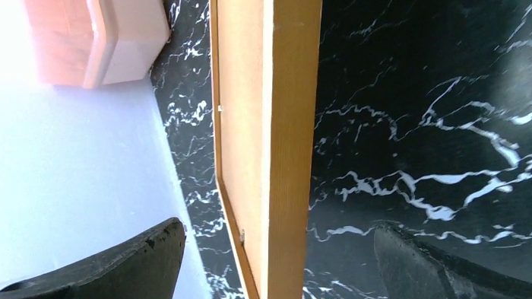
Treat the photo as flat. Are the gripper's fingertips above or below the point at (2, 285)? above
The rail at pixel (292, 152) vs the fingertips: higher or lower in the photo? higher
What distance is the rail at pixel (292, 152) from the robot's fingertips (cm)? 3.3 cm
